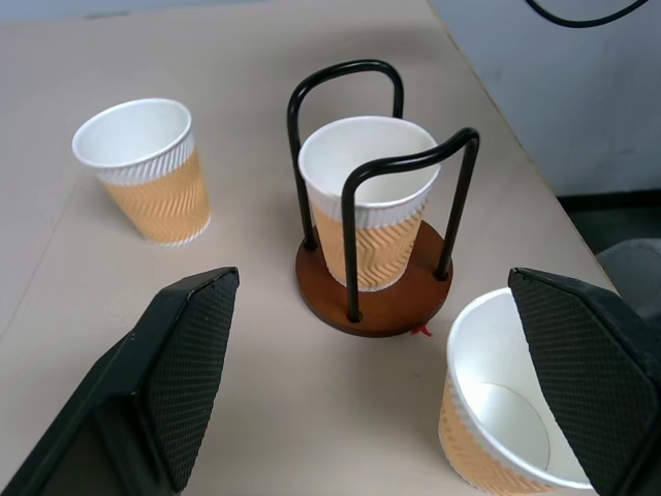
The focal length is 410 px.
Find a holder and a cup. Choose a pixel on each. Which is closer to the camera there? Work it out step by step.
Holder: at (398, 309), depth ≈ 25.3 cm
Cup: at (138, 144), depth ≈ 28.6 cm
Compare the depths: 25.3 < 28.6
Closer: holder
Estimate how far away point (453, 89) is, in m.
0.414
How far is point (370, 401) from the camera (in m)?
0.227
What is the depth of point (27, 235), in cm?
31.9
